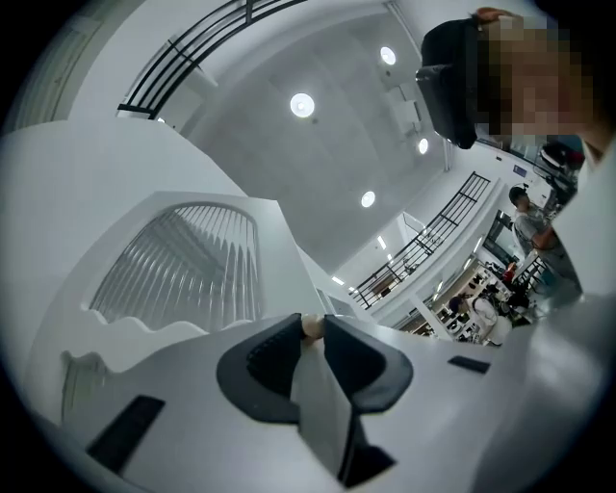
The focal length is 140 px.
Quick sanity check: the point at 341,153 more than 2 m out from the camera? -> yes
camera to the point at 320,114 distance pls
A rough figure will do. -> I'd estimate 3.2 m.
Next: the point at 331,119 or the point at 424,167, which is closer to the camera? -> The nearer one is the point at 331,119.
The point at 341,153 and the point at 425,241: distance? A rough figure will do. -> Looks like 4.2 m.
